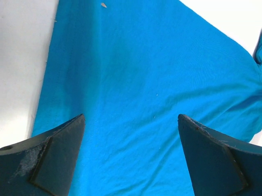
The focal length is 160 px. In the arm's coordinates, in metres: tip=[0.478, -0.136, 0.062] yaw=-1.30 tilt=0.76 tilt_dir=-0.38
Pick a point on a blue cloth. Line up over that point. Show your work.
Blue cloth: at (143, 69)
Where the gripper would land: (111, 102)
Offset right in the image ≈ 0.045 m
Offset up in the image ≈ 0.035 m
Image right, in the arm's axes = (cos(yaw), sin(yaw)) = (cos(-1.30), sin(-1.30)) = (0.267, -0.964)
Image up, in the arm's axes = (-sin(yaw), cos(yaw)) = (0.964, 0.267)
Move = offset right · image right + offset up · image up = 0.045 · (0.267, -0.964) + 0.035 · (0.964, 0.267) = (0.046, -0.034) m
Goal = tip + move = (0.478, -0.136) + (0.046, -0.034) = (0.524, -0.170) m
Distance to move = √(0.046² + (-0.034)²) = 0.057 m
Lined up to begin with (within 0.02 m)? 0.057 ≥ 0.02, so no
